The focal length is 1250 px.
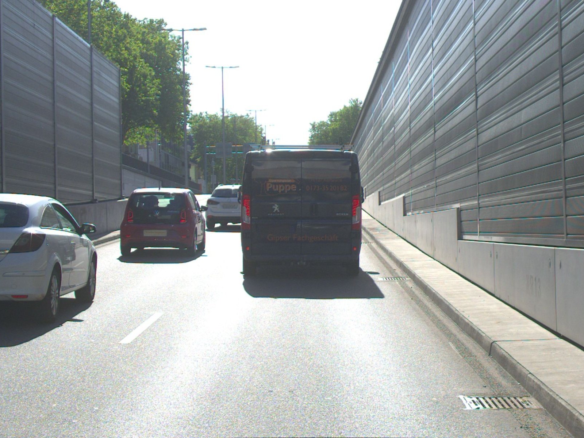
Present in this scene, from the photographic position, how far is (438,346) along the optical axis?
39.9ft

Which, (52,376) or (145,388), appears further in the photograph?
(52,376)

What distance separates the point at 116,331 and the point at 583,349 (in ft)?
16.5

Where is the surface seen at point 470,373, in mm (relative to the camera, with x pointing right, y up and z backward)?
(1488, -1280, -10422)

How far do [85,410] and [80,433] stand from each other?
0.87m

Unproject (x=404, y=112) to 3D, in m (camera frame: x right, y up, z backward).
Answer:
(3.25, 3.05, -36.21)

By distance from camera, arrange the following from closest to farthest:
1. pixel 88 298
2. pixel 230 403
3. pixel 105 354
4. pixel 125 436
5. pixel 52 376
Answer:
pixel 125 436
pixel 230 403
pixel 52 376
pixel 105 354
pixel 88 298

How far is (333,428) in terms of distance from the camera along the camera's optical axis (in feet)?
26.5

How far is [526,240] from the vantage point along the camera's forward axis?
1423 centimetres

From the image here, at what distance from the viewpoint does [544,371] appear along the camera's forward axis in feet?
31.5

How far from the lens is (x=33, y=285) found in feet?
42.7

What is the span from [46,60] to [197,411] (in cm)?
2014

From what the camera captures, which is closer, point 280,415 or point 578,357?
point 280,415

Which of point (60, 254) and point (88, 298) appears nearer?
point (60, 254)

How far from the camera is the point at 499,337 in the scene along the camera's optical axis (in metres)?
11.8

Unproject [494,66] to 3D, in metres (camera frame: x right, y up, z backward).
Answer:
(2.70, 2.01, -16.64)

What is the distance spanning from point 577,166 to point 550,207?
4.60 ft

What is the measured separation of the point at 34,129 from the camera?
2636 centimetres

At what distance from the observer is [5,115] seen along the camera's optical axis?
24.0m

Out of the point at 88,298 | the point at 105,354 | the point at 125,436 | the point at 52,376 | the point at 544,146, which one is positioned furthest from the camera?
the point at 88,298

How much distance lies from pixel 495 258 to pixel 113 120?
21.1 meters

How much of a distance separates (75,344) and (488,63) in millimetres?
7621

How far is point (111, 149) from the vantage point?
35542mm
